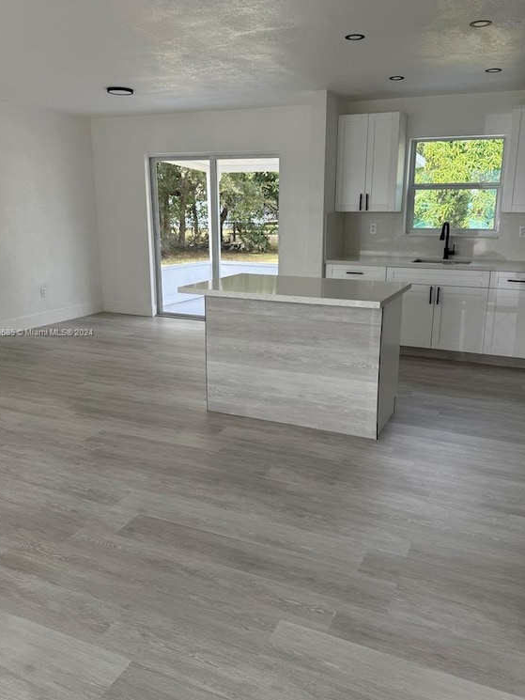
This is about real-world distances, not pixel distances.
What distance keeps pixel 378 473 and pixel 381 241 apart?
11.3 ft

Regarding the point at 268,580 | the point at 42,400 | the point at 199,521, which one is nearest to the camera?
the point at 268,580

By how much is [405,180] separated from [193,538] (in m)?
4.44

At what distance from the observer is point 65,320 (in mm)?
6777

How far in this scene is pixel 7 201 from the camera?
5.80 meters

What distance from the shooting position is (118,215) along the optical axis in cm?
694

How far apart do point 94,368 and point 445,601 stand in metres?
3.68

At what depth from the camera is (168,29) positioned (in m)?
3.32

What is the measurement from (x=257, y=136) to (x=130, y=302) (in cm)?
277

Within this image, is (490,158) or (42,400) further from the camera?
(490,158)

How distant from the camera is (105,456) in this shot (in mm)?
3163

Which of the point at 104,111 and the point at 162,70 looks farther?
the point at 104,111

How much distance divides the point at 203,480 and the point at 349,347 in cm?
118

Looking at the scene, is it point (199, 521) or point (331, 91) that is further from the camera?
point (331, 91)

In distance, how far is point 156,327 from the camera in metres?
6.42

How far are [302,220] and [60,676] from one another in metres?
4.90

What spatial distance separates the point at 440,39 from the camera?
11.3 feet

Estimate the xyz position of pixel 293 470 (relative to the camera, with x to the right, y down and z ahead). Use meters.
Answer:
(0.17, 0.67, 2.99)

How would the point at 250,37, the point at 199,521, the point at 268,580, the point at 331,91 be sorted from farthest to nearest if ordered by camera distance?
1. the point at 331,91
2. the point at 250,37
3. the point at 199,521
4. the point at 268,580

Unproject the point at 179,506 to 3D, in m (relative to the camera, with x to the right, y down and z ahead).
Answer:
(-0.40, 0.77, 2.63)

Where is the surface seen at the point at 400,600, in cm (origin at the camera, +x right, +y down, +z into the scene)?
(52, 94, 201)

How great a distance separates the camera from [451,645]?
1.80 metres

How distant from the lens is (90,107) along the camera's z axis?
19.5 feet
